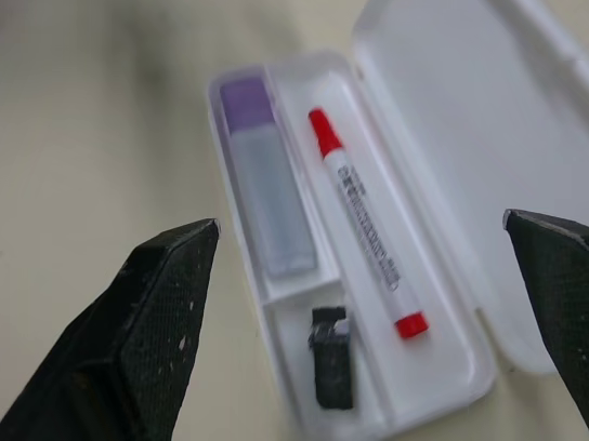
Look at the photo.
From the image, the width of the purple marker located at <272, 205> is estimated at 2.9 cm.
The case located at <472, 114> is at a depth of 19.2 cm.
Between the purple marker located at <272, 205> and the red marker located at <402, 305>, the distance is 8.1 cm.
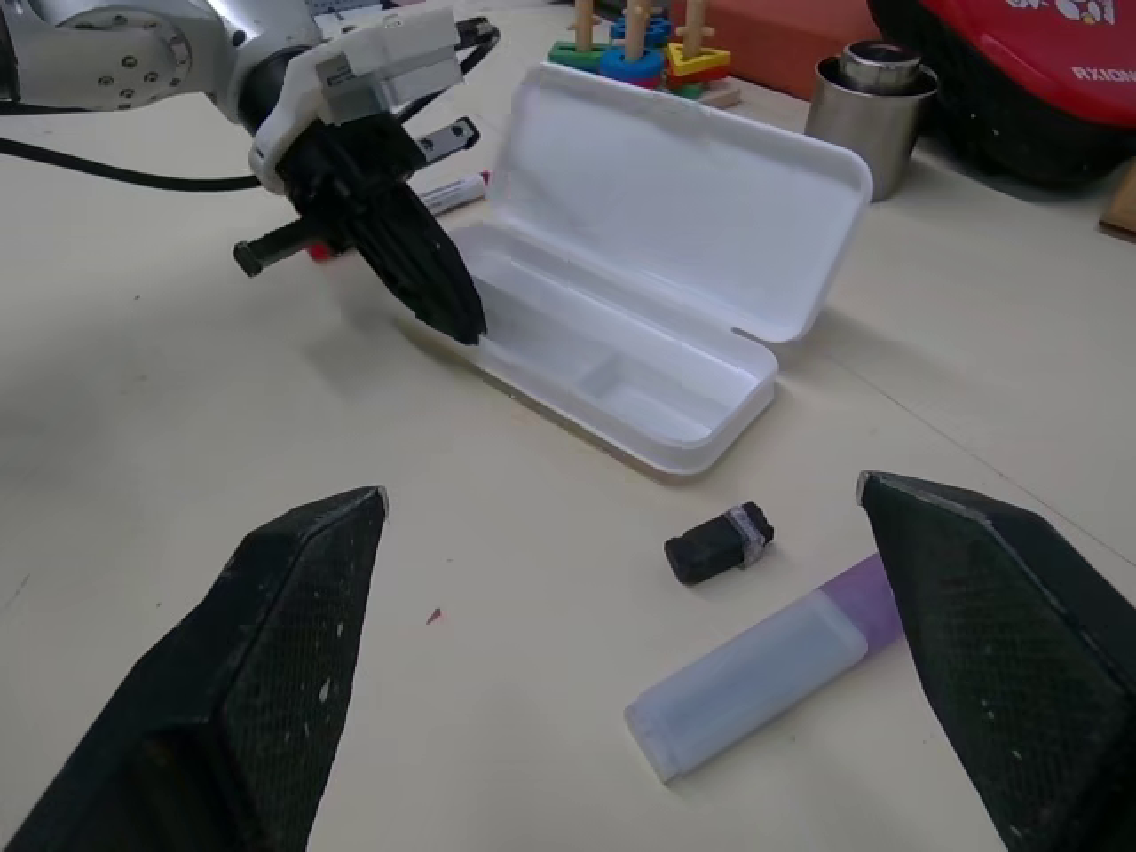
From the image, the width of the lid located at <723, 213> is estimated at 9.1 cm.
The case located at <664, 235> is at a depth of 35.3 cm.
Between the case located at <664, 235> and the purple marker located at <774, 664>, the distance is 21.6 cm.
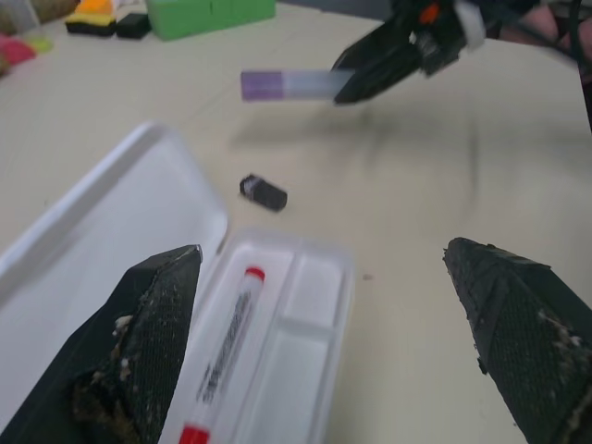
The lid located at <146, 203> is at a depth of 20.2 cm.
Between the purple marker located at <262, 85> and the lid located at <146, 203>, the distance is 13.8 cm.
